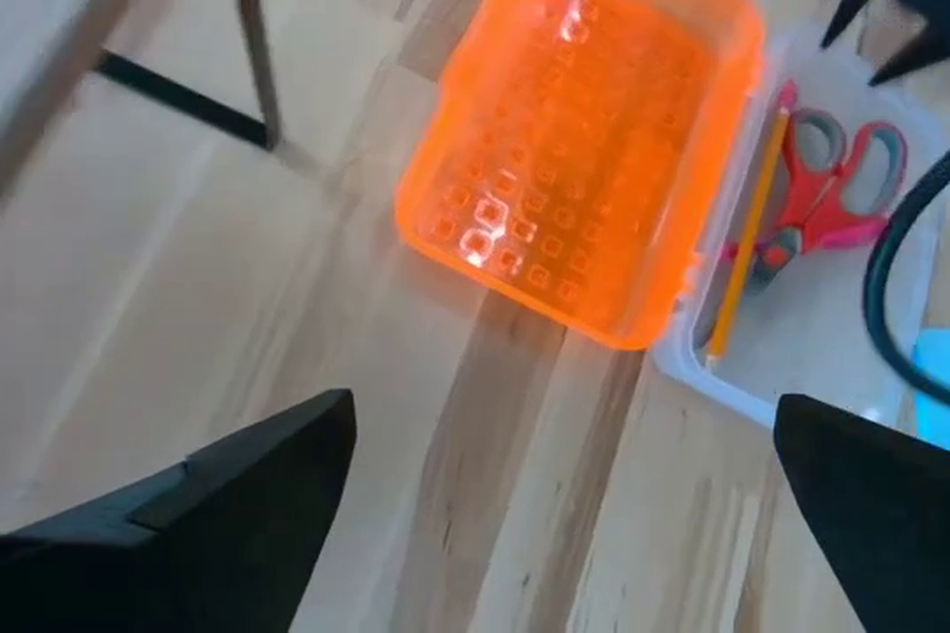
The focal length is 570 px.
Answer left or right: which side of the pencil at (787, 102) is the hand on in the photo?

left

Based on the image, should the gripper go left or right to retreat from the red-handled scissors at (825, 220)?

left

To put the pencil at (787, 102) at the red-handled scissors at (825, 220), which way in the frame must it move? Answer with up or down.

down

